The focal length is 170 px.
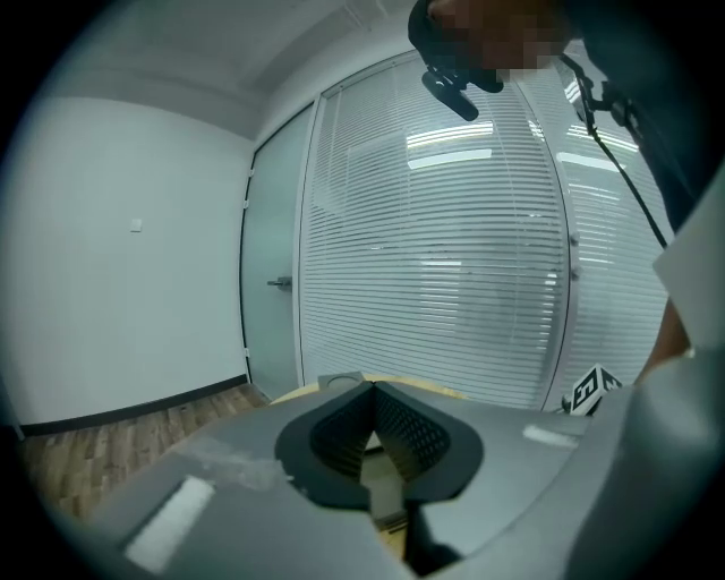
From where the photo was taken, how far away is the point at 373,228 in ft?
2.109

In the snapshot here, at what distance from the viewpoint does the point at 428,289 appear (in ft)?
1.790

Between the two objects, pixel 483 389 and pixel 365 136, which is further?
pixel 365 136

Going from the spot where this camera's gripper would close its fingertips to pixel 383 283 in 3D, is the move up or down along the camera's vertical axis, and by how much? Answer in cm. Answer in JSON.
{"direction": "up", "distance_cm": 8.1}

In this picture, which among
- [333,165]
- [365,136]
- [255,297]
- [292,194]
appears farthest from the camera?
[255,297]

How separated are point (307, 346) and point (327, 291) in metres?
0.327

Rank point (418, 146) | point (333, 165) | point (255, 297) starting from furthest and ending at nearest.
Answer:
point (255, 297), point (333, 165), point (418, 146)

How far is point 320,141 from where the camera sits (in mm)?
778

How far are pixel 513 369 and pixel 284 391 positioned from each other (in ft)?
4.280

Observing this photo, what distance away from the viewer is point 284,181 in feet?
3.056

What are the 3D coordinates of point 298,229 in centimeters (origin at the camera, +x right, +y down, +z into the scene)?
(-34.9, -32.1, 82.1)

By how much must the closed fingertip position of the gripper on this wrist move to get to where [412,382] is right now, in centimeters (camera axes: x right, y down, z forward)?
(14.1, 23.6, 38.4)

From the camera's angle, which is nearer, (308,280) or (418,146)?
(418,146)

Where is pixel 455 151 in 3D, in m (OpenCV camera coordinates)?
(0.319, -0.497, 0.462)

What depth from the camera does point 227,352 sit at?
125.6cm

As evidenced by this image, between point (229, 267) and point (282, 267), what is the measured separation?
2.551 feet

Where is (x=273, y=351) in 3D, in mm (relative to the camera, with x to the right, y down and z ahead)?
(-646, 425, 1074)

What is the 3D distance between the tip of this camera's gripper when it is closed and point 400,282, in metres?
0.505

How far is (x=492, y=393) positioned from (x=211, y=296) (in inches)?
73.95

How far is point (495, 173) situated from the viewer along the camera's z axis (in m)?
0.407

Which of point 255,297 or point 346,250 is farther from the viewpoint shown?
point 255,297

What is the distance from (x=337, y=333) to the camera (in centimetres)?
74.5

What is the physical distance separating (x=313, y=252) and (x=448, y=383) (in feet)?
2.611

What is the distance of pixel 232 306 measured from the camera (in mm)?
1304

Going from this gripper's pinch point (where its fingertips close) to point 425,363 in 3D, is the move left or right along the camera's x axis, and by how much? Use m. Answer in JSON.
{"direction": "right", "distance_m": 0.199}

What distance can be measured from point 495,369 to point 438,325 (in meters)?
0.236

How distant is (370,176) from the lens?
2.095 feet
